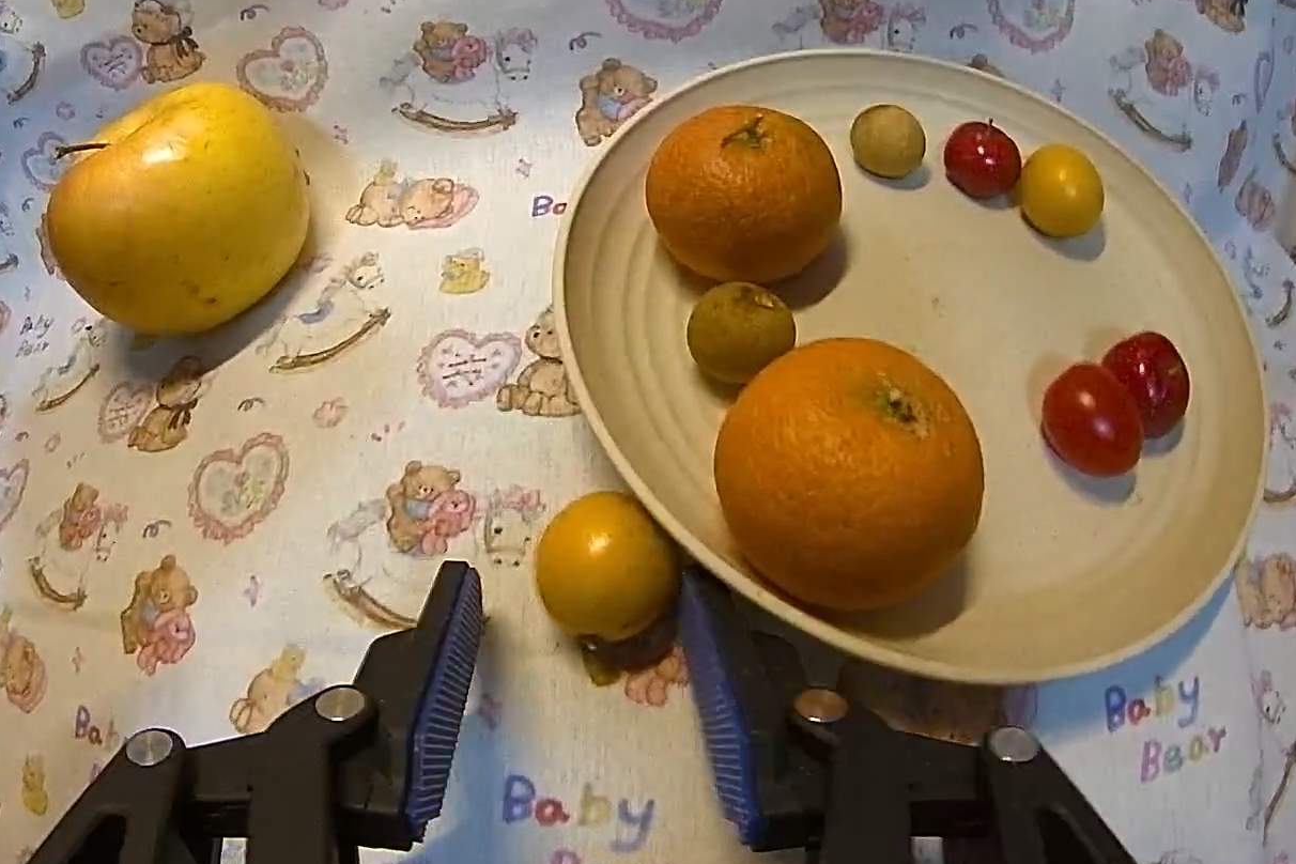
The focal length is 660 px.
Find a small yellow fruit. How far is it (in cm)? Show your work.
Position in the image: (606, 569)
Edge pixels: (557, 513), (648, 625)
Apparent span = sqrt((648 - 557)^2 + (625 - 513)^2) = 144 px
Real span: about 2.7 cm
Distance from the camera = focal length * real span / apparent span = 660 * 2.7 / 144 = 12.4 cm
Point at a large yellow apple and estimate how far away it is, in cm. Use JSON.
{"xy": [179, 217], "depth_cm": 15.5}
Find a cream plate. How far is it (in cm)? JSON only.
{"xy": [1075, 574], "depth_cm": 11.0}
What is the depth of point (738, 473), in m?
0.106
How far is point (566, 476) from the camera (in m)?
0.152
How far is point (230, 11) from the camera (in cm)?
16.7
